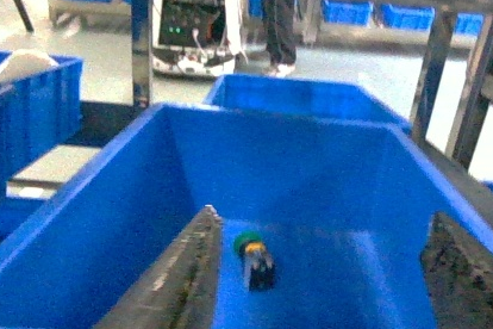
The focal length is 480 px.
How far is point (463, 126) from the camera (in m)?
1.096
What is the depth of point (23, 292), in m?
0.299
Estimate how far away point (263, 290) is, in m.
0.561
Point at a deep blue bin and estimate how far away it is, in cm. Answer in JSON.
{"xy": [319, 99], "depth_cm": 114.4}
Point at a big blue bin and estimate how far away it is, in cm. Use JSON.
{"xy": [354, 235], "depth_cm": 70.9}
